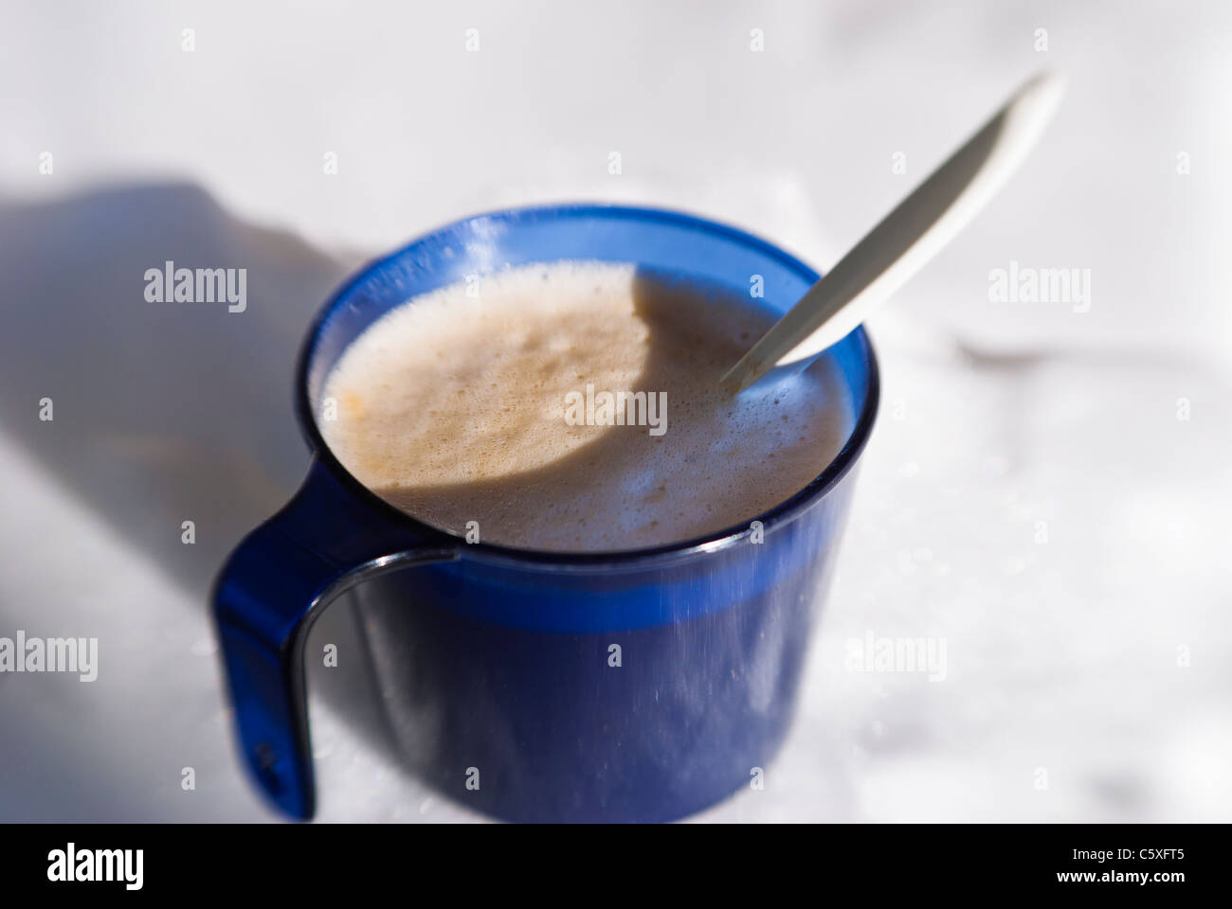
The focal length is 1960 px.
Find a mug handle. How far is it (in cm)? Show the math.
Pixel: (291, 609)
Edge pixels: (249, 766), (343, 486)
Apparent span = sqrt((343 - 249)**2 + (766 - 486)**2) = 295 px
True span ~ 4.6 cm
Distance = focal length * true span / apparent span = 1960 * 4.6 / 295 = 30.6 cm
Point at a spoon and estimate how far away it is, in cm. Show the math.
Pixel: (904, 236)
Edge pixels: (732, 393), (1062, 88)
Apparent span = sqrt((1062 - 732)**2 + (393 - 88)**2) = 449 px
True span ~ 7.2 cm
Distance = focal length * true span / apparent span = 1960 * 7.2 / 449 = 31.4 cm
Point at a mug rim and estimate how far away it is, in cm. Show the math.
Pixel: (587, 557)
Edge pixels: (296, 375), (873, 424)
Apparent span = sqrt((873 - 296)**2 + (424 - 375)**2) = 579 px
True span ~ 9.4 cm
Distance = focal length * true span / apparent span = 1960 * 9.4 / 579 = 31.8 cm
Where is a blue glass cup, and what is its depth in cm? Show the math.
Pixel: (534, 618)
Edge pixels: (243, 746), (874, 401)
Apparent span = sqrt((874 - 243)**2 + (746 - 401)**2) = 719 px
True span ~ 12.1 cm
Distance = focal length * true span / apparent span = 1960 * 12.1 / 719 = 33.0 cm
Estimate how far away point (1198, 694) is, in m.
0.401
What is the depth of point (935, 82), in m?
0.469
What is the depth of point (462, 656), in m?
0.327
